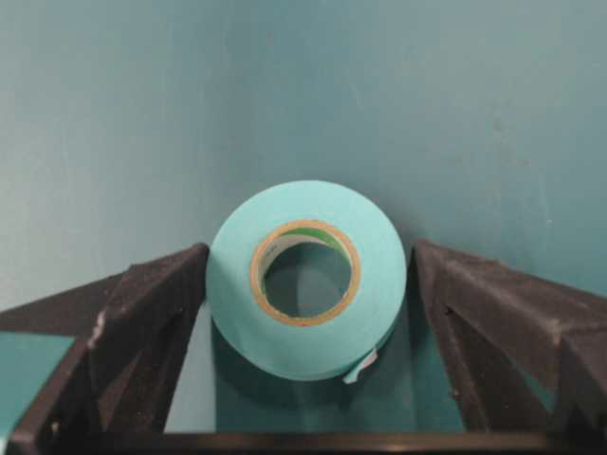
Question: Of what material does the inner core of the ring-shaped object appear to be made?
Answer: Cardboard or stiff paper

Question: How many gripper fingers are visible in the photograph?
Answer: Two gripper fingers are visible.

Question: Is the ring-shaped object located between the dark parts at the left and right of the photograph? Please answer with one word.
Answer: Yes

Question: From the camera's point of view, which is nearer: the tape located at 232,285 or pixel 466,342? Format: JSON
Answer: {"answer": "pixel 466,342"}

Question: quick q: pixel 470,110 farther from cam than pixel 522,323? Format: JSON
Answer: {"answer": true}

